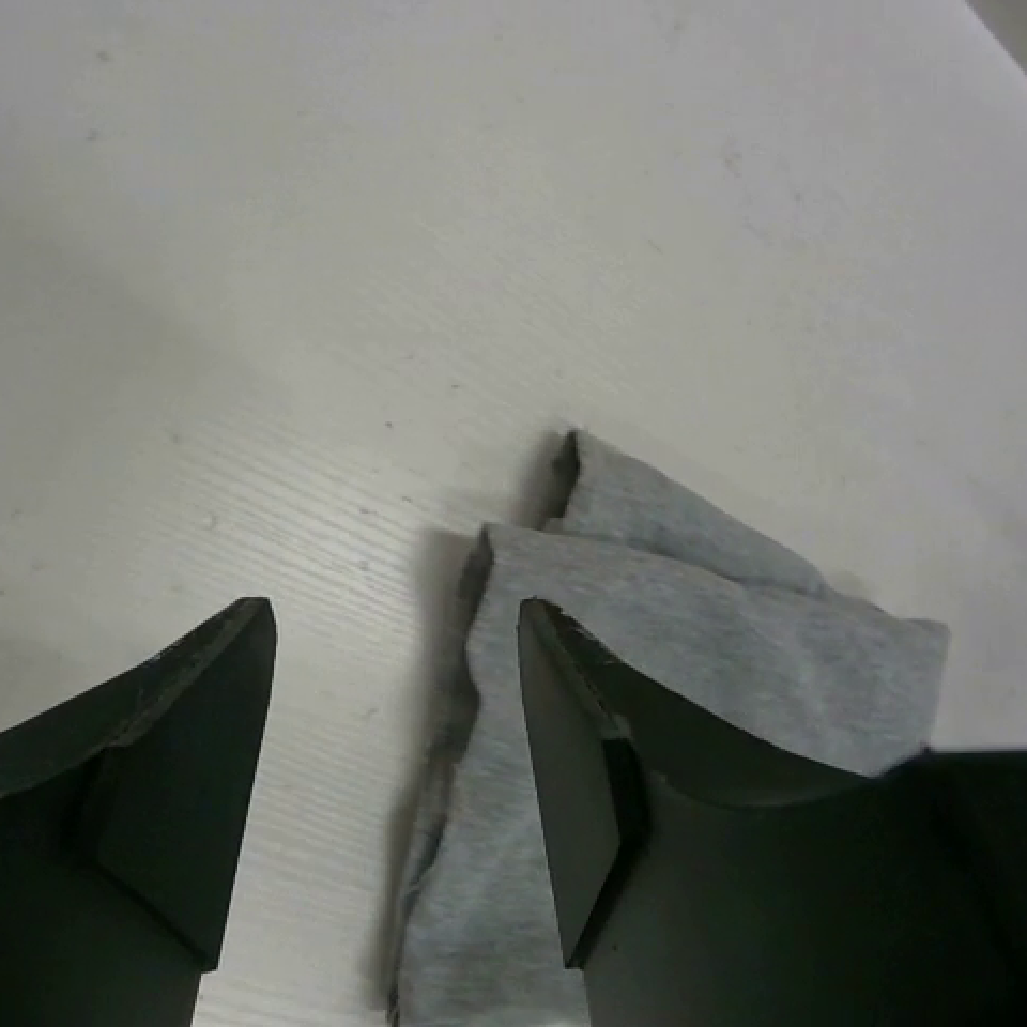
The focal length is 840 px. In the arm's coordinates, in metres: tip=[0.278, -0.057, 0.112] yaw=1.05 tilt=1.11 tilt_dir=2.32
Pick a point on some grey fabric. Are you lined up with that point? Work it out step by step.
Grey fabric: at (713, 608)
Where the gripper would land if lowered vertically: (225, 629)
Gap right in the image ≈ 0.168 m
Gap up in the image ≈ 0.007 m
Image right, in the arm's axes = (cos(yaw), sin(yaw)) = (cos(1.05), sin(1.05)) = (0.498, 0.867)
Image up, in the arm's axes = (-sin(yaw), cos(yaw)) = (-0.867, 0.498)
Move = gap right × image right + gap up × image up = 0.168 × (0.498, 0.867) + 0.007 × (-0.867, 0.498) = (0.078, 0.149) m
Goal = tip + move = (0.278, -0.057) + (0.078, 0.149) = (0.356, 0.092) m
Distance to move = √(0.078² + 0.149²) = 0.168 m
Lined up (within 0.02 m)? 0.168 ≥ 0.02, so no
